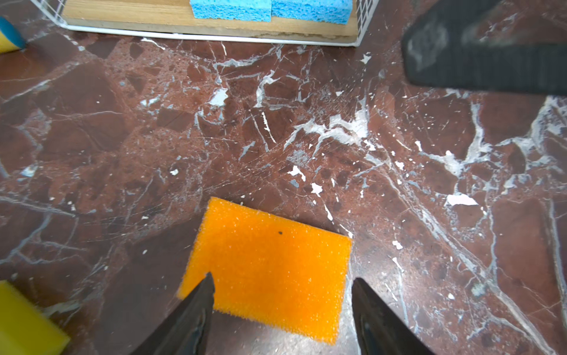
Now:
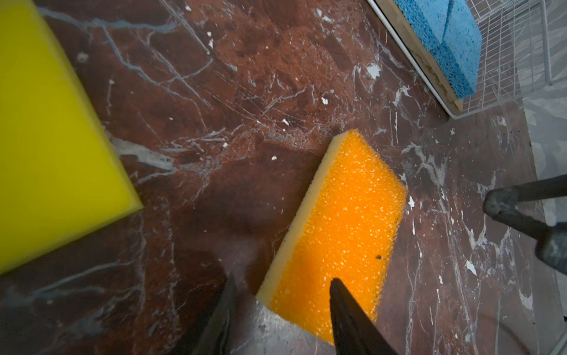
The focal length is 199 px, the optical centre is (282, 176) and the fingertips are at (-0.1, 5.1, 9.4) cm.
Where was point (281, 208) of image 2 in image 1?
[164, 285]
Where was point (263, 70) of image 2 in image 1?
[113, 194]
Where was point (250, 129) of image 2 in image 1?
[119, 244]
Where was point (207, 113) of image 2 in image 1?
[87, 255]
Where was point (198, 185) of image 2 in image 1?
[98, 306]
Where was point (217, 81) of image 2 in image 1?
[86, 229]
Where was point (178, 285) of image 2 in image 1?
out of view
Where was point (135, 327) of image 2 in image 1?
out of view
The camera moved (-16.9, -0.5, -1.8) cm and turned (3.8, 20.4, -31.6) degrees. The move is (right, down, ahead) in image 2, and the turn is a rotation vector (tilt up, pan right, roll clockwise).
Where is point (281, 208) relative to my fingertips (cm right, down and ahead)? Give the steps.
Match in image 1: (164, 285)
Lens distortion: small
Corrected for the turn = (164, 285) rotated by (-3.8, -20.4, 31.6) degrees = (-45, 213)
Shift in x = -45 - 281 = -326 px
Pixels from centre = -45 - 282 = -327 px
Depth = (focal length * move right - pixels from centre * move ahead) / shift = (199 * (-16.9) - (-327) * (-1.8)) / (-326) = (-3363.1 - 588.6) / (-326) = -3951.7 / (-326) = 12.1 cm
Right of the camera ~ 0.0 cm
Down from the camera ~ 1.8 cm
Offset = (right, down, depth) - fingertips = (0.0, 1.8, 12.1) - (-0.1, 5.1, 9.4) = (0.1, -3.3, 2.7) cm
Between the fingers? no
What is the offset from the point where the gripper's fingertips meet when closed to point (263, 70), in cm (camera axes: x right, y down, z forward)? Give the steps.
Match in image 1: (113, 194)
Lens distortion: small
Corrected for the turn = (113, 194) rotated by (-3.8, -20.4, 31.6) degrees = (-41, 55)
Shift in x = -41 - 263 = -304 px
Pixels from centre = -41 - 282 = -323 px
Depth = (focal length * move right - pixels from centre * move ahead) / shift = (199 * (-16.9) - (-323) * (-1.8)) / (-304) = (-3363.1 - 581.4) / (-304) = -3944.5 / (-304) = 13.0 cm
Right of the camera ~ -1.3 cm
Down from the camera ~ -6.5 cm
Offset = (right, down, depth) - fingertips = (-1.3, -6.5, 13.0) - (-0.1, 5.1, 9.4) = (-1.2, -11.6, 3.6) cm
Between the fingers? no
